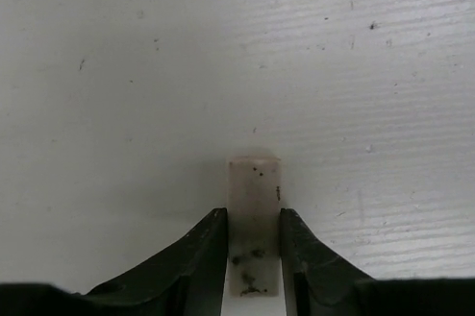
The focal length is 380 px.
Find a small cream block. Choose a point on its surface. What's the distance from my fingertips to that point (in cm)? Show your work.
Where the fingertips would meet: at (251, 216), depth: about 14.9 cm
Small cream block: at (255, 181), depth: about 14.2 cm
Forward = object depth - fingertip depth = 14.2 - 14.9 = -0.7 cm
Right of the fingertips: about 0.2 cm
Down from the fingertips: about -1.4 cm
Distance = sqrt(forward^2 + right^2 + down^2) = sqrt((-0.7)^2 + 0.2^2 + (-1.4)^2) = 1.6 cm
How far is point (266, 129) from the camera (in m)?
0.15
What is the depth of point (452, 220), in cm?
15.3
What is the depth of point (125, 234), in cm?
15.1
